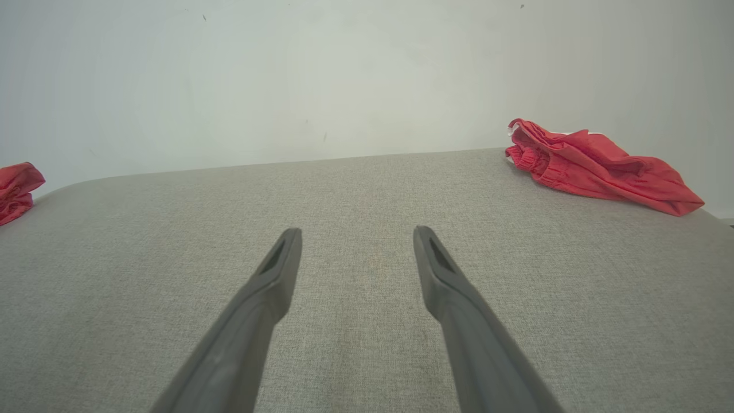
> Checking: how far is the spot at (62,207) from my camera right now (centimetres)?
I'd say 41.0 cm.
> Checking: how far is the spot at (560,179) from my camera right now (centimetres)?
I'd say 29.8 cm.
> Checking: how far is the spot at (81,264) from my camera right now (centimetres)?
I'd say 27.6 cm.
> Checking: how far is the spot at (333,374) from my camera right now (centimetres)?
I'd say 17.3 cm.
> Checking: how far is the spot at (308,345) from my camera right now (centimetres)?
I'd say 18.8 cm.
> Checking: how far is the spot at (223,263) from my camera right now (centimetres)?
I'd say 25.5 cm.
